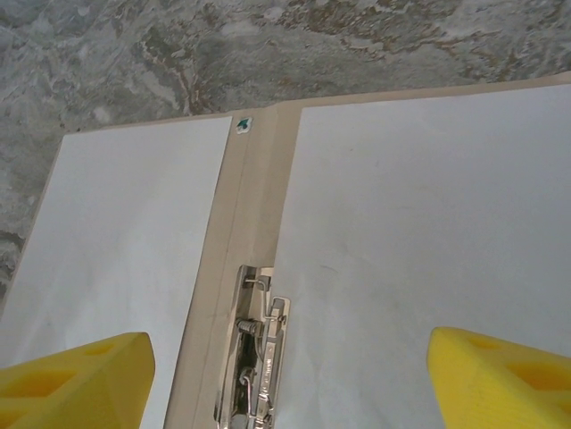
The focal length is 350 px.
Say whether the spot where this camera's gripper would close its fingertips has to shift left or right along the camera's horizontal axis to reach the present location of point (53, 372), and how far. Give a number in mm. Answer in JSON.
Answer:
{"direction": "left", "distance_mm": 49}

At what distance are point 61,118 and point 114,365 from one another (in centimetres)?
37.5

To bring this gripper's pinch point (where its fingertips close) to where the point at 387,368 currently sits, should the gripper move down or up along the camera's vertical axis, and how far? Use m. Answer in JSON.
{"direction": "down", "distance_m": 0.034}

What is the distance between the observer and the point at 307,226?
0.196m

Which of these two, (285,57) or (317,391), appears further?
(285,57)

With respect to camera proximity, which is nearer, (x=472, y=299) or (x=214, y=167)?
(x=472, y=299)

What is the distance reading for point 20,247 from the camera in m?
0.329

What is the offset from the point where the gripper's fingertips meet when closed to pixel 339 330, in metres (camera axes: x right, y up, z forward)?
(0.025, -0.022, 0.079)

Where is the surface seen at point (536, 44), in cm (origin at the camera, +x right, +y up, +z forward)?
(12.1, 8.2, 16.7)

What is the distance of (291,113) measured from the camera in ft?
0.729

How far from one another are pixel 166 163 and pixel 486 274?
22.1 cm

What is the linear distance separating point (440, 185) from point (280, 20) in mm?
171

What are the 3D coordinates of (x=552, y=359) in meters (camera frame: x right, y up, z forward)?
(0.055, -0.030, 0.071)

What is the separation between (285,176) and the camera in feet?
0.692

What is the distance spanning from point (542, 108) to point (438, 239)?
7.6 centimetres

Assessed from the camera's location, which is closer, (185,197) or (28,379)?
(28,379)

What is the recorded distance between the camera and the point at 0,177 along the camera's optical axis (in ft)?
1.273

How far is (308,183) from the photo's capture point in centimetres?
20.3

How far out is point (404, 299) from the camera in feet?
0.532

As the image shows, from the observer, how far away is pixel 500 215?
154mm

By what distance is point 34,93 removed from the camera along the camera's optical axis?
40.8cm

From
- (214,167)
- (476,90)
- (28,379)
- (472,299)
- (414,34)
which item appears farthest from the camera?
(214,167)

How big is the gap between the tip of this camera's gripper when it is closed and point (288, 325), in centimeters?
9.4

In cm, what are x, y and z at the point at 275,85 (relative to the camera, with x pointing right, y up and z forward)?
(-0.8, 8.8, 23.7)

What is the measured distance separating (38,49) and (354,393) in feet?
1.744

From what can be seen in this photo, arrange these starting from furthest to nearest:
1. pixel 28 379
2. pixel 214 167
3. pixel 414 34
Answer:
pixel 214 167 → pixel 414 34 → pixel 28 379

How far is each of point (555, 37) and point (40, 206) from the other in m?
0.408
